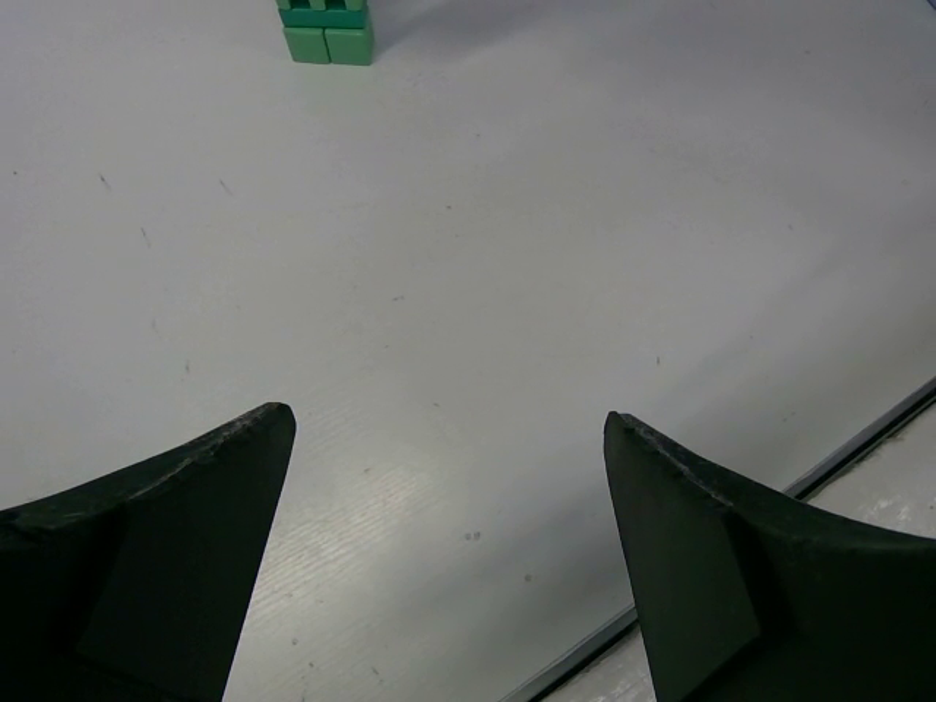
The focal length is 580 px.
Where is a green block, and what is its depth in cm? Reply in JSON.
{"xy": [307, 44], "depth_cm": 42.3}
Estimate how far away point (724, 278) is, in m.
0.397
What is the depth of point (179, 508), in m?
0.094
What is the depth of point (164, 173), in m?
0.408
